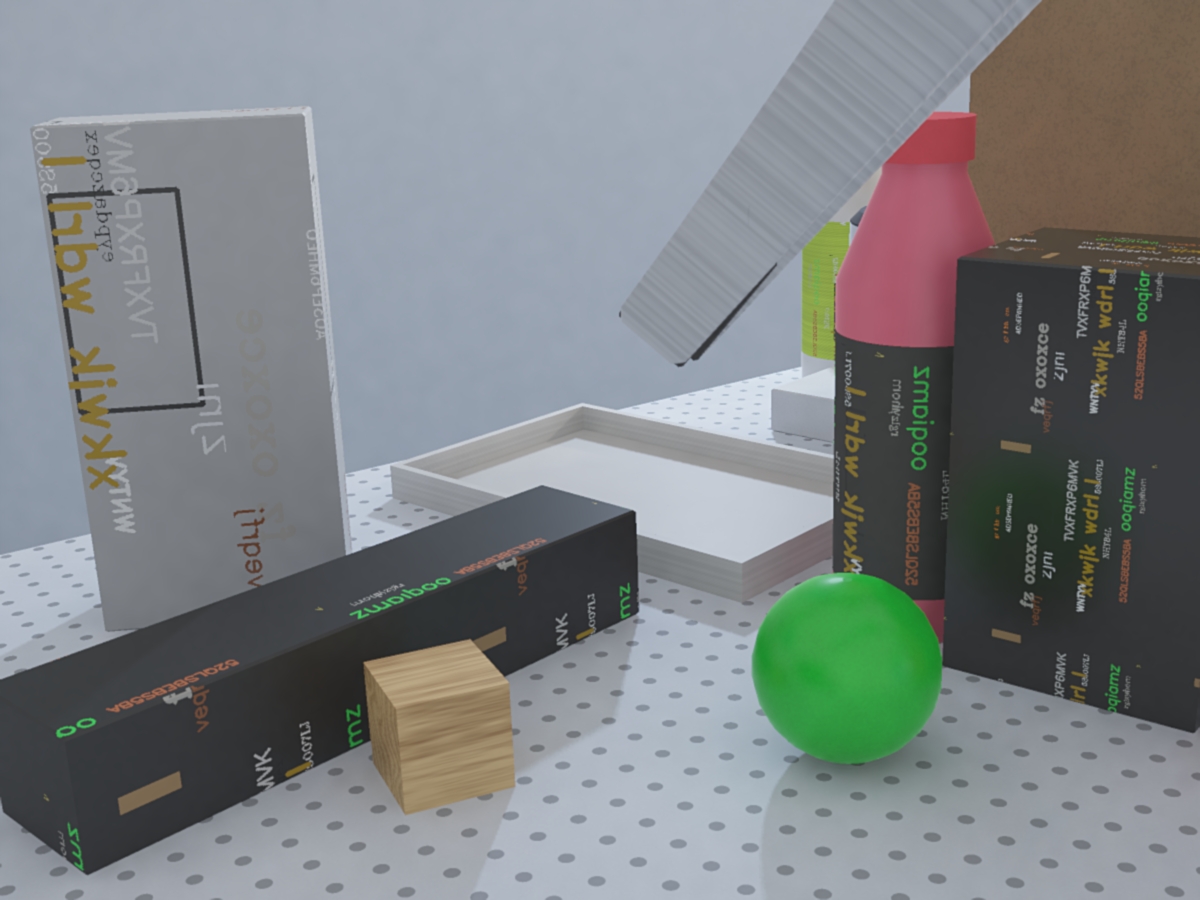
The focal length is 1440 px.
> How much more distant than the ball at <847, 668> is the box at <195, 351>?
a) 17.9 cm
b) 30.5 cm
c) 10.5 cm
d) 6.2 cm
c
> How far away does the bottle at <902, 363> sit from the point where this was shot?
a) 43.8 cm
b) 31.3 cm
a
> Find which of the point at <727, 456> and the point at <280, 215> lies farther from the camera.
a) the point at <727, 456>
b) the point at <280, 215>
a
